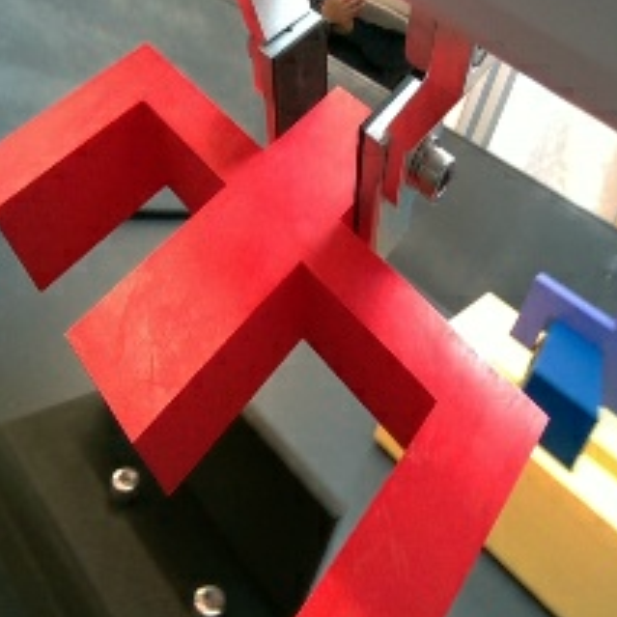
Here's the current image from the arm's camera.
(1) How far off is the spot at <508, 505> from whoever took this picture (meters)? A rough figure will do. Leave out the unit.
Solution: 0.25
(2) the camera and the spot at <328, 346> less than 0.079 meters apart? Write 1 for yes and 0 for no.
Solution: 0
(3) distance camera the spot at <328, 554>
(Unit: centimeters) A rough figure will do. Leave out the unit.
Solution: 21
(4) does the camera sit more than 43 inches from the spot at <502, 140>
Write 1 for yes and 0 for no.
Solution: 0
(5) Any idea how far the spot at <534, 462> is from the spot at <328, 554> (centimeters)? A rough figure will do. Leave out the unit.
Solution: 12
